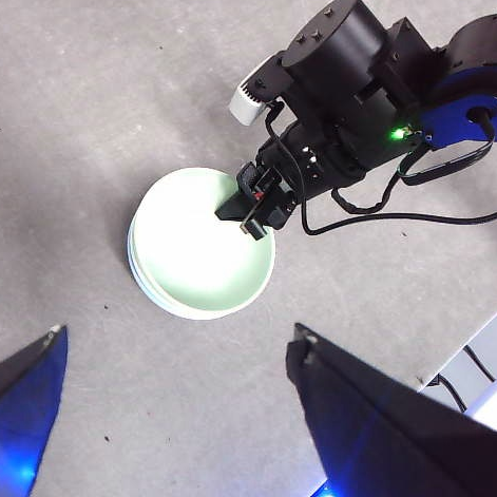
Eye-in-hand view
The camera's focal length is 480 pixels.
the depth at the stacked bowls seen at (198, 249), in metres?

~0.460 metres

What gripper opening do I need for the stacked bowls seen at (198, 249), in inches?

~4.3 inches

